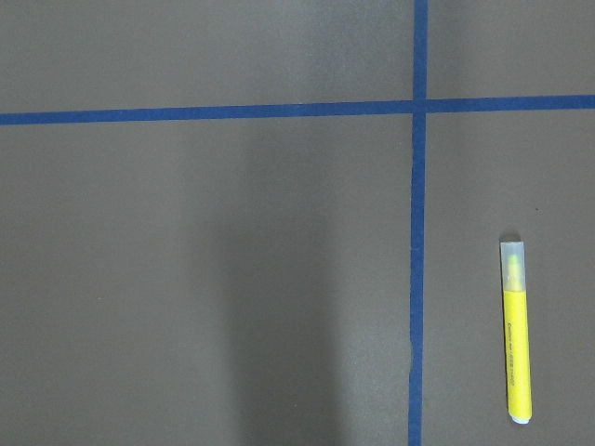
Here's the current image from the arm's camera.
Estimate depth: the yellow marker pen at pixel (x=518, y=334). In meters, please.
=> About 0.319 meters.
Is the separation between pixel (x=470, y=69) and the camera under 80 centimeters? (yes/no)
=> Yes.
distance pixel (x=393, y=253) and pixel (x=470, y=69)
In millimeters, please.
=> About 152 millimeters.
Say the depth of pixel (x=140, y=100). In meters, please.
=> About 0.362 meters.
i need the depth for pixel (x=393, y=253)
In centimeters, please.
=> About 33.8 centimeters.
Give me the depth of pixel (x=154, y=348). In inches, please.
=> About 14.5 inches.
